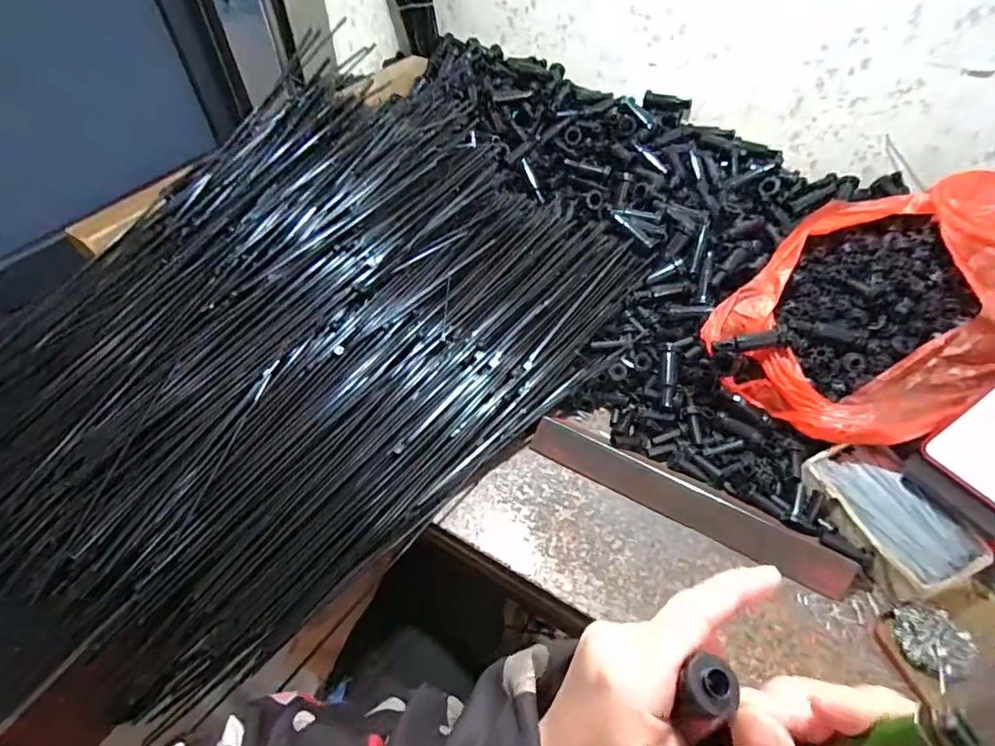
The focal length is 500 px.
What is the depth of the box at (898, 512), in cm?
42.8
